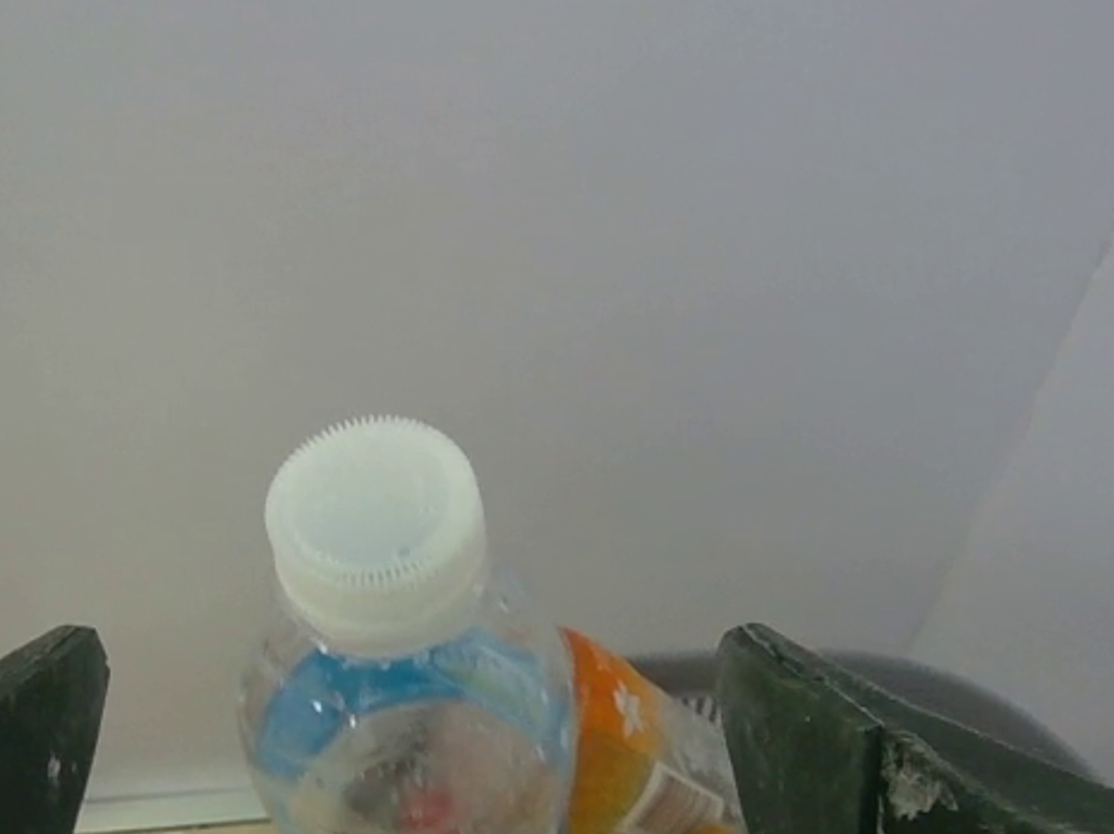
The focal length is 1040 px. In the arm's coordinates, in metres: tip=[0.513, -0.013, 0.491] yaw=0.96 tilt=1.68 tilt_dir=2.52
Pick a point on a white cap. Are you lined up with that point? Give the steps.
White cap: pixel (374, 509)
Going straight down, the gripper lands at: (408, 646)
Error right in the image ≈ -0.004 m
Error up in the image ≈ 0.012 m
Image right, in the arm's axes = (cos(yaw), sin(yaw)) = (cos(0.96), sin(0.96)) = (0.574, 0.819)
Image up, in the arm's axes = (-sin(yaw), cos(yaw)) = (-0.819, 0.574)
Move = error right × image right + error up × image up = -0.004 × (0.574, 0.819) + 0.012 × (-0.819, 0.574) = (-0.012, 0.004) m
New position = tip + move = (0.513, -0.013) + (-0.012, 0.004) = (0.501, -0.009) m
Distance to move = √((-0.012)² + 0.004²) = 0.013 m
Lined up (within 0.02 m)? 0.013 < 0.02, so yes
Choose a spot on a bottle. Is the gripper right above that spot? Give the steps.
Bottle: pixel (403, 708)
Going straight down, the gripper lands at: (408, 646)
Error right in the image ≈ -0.003 m
Error up in the image ≈ 0.010 m (as if seen from straight overhead; perspective puts the point's pixel below the landing spot)
Image right, in the arm's axes = (cos(yaw), sin(yaw)) = (cos(0.96), sin(0.96)) = (0.574, 0.819)
Image up, in the arm's axes = (-sin(yaw), cos(yaw)) = (-0.819, 0.574)
Move = error right × image right + error up × image up = -0.003 × (0.574, 0.819) + 0.010 × (-0.819, 0.574) = (-0.010, 0.003) m
New position = tip + move = (0.513, -0.013) + (-0.010, 0.003) = (0.503, -0.010) m
Distance to move = √((-0.010)² + 0.003²) = 0.010 m
Lined up (within 0.02 m)? 0.010 < 0.02, so yes
